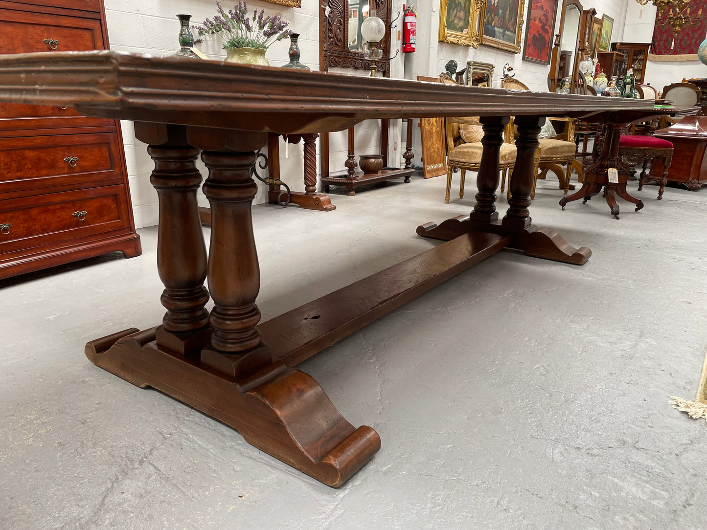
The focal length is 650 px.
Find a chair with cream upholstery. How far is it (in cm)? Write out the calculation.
Pixel: (468, 146)
Edge pixels: (443, 73), (478, 170)
Span in pixels = sqrt((478 - 443)**2 + (170 - 73)**2) = 103 px
True span ~ 63.1 cm
Distance = focal length * true span / span in pixels = 650 * 63.1 / 103 = 398.2 cm
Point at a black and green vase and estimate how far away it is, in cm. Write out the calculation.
Pixel: (185, 38)
Edge pixels: (183, 15), (187, 56)
Span in pixels = sqrt((187 - 183)**2 + (56 - 15)**2) = 41 px
True span ~ 20.1 cm
Distance = focal length * true span / span in pixels = 650 * 20.1 / 41 = 318.7 cm
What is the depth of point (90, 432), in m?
1.790
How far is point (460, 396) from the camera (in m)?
1.917
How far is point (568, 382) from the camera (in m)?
1.974
